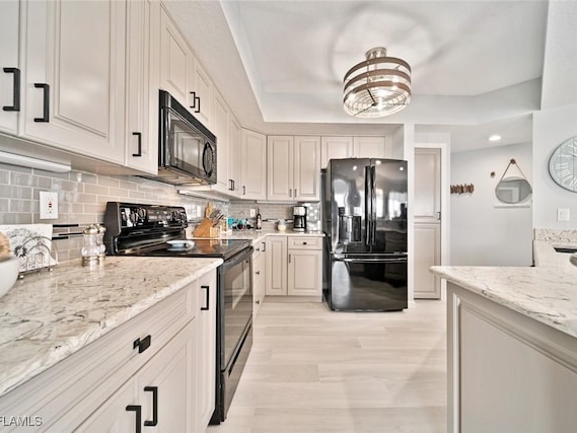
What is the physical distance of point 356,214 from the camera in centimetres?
286

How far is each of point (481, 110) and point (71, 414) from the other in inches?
156

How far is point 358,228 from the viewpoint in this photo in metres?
2.86

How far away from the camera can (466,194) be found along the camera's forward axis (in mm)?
4148

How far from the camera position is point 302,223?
3.67 metres

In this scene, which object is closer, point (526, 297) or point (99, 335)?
point (99, 335)

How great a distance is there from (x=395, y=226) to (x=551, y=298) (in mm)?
2255

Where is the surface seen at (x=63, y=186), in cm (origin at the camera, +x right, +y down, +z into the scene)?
(-101, -14, 116)

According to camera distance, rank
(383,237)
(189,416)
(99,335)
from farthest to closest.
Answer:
1. (383,237)
2. (189,416)
3. (99,335)

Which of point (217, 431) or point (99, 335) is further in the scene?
point (217, 431)

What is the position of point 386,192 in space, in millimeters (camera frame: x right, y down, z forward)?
(1151, -283, 2860)

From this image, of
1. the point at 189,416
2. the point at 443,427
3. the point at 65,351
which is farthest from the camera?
the point at 443,427

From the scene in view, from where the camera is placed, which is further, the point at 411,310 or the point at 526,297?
the point at 411,310

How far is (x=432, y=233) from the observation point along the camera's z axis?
3.34 metres

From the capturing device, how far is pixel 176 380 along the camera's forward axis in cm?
92

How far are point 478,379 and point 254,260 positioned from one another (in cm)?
175

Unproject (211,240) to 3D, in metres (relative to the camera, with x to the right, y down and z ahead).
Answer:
(-0.61, 0.19, 2.00)

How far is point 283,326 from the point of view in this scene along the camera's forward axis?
2.51m

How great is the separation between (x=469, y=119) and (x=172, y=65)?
3.22m

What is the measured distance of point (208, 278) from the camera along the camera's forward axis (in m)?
1.25

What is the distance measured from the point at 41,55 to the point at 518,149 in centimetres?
529

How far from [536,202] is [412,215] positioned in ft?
3.79

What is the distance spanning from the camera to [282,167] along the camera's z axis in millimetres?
3514
